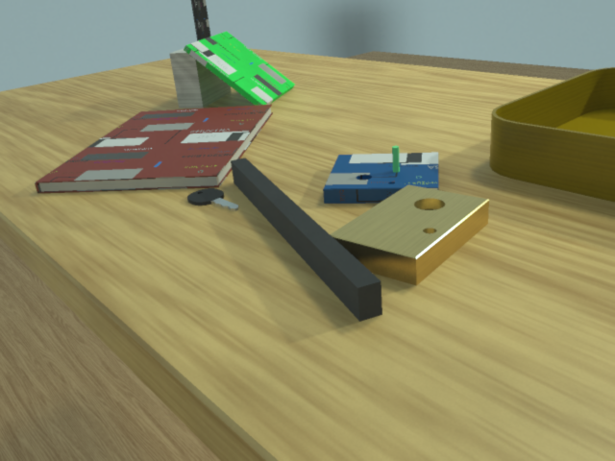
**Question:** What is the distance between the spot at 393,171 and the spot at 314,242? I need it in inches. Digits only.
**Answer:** 5.0

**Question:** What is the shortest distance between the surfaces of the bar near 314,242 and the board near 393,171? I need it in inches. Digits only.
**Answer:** 1.2

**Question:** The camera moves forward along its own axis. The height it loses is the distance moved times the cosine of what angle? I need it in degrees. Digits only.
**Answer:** 65

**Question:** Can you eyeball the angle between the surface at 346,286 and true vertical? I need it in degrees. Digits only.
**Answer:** 0

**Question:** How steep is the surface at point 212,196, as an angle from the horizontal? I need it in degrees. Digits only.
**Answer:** 1

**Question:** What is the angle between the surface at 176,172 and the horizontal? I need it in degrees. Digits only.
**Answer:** 1

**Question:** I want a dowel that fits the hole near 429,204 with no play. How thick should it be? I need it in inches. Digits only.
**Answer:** 0.7

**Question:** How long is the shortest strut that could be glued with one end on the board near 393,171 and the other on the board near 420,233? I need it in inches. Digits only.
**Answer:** 0.3

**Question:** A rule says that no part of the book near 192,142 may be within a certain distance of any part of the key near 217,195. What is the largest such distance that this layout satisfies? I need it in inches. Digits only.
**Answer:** 0.3

